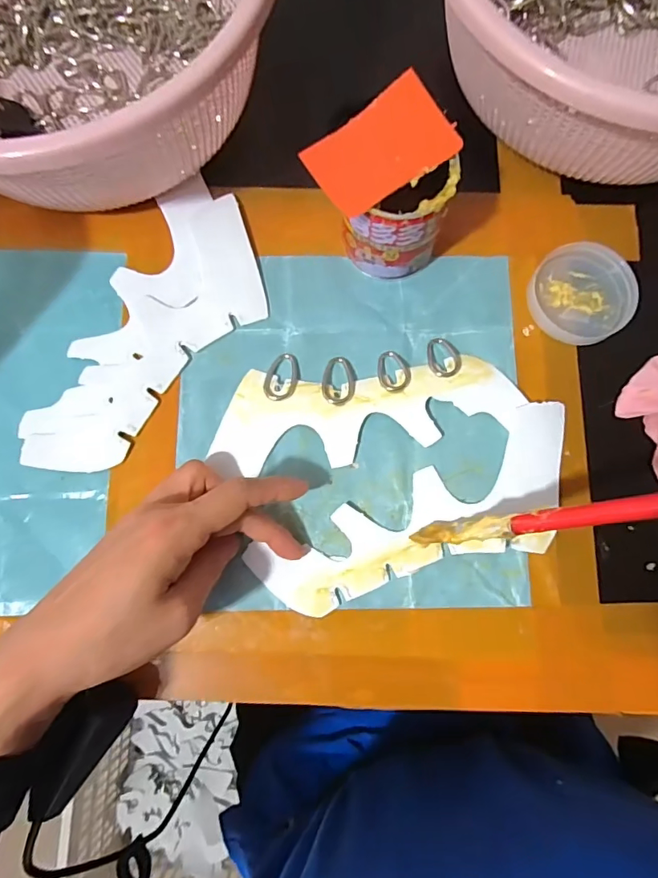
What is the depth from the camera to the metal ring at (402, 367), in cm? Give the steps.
Edges: (394, 351), (394, 392)
True size across the line of sight ≈ 2.7 cm
Size in pixels = 392 − 351 = 41 px
Focal length ≈ 480 px
Distance from the camera = focal length × true size ÷ size in pixels = 480 × 2.7 ÷ 41 = 31.6 cm
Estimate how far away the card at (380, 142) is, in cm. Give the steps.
Edges: (322, 190), (438, 107)
True size across the line of sight ≈ 7.9 cm
Size in pixels = √((438 − 322)² + (190 − 107)²) = 143 px
Distance from the camera = focal length × true size ÷ size in pixels = 480 × 7.9 ÷ 143 = 26.5 cm
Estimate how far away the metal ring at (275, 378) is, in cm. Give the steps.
Edges: (281, 354), (281, 401)
True size across the line of sight ≈ 3.1 cm
Size in pixels = 401 − 354 = 47 px
Distance from the camera = focal length × true size ÷ size in pixels = 480 × 3.1 ÷ 47 = 31.7 cm
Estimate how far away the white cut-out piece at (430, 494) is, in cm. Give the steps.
Edges: (207, 462), (561, 462)
True size across the line of sight ≈ 22.2 cm
Size in pixels = 561 − 207 = 354 px
Distance from the camera = focal length × true size ÷ size in pixels = 480 × 22.2 ÷ 354 = 30.1 cm
